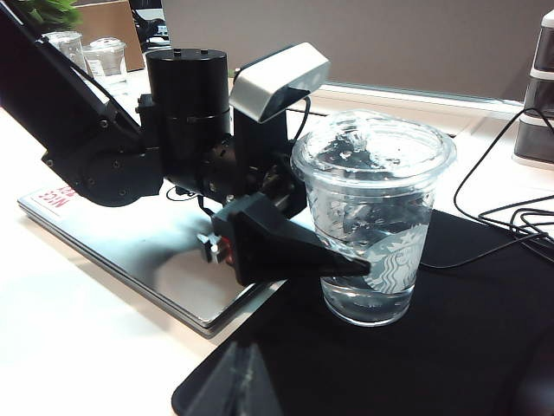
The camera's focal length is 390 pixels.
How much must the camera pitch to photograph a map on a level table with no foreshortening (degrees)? 58°
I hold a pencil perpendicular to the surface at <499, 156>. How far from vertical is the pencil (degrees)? 0°
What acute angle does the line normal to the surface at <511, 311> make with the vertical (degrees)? 1°
